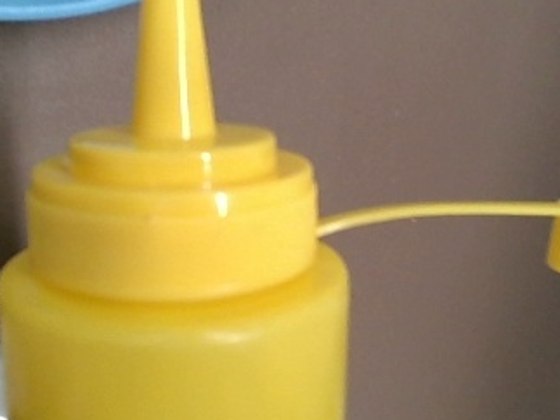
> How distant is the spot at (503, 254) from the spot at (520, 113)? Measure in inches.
2.7 inches
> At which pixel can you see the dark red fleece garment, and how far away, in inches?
I can't find the dark red fleece garment in this picture.
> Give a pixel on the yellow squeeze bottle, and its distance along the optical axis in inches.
(175, 408), 3.1 inches
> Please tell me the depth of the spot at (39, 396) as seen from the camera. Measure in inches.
3.2 inches
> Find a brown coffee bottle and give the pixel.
I'd need a view that shows the brown coffee bottle, and this one doesn't.
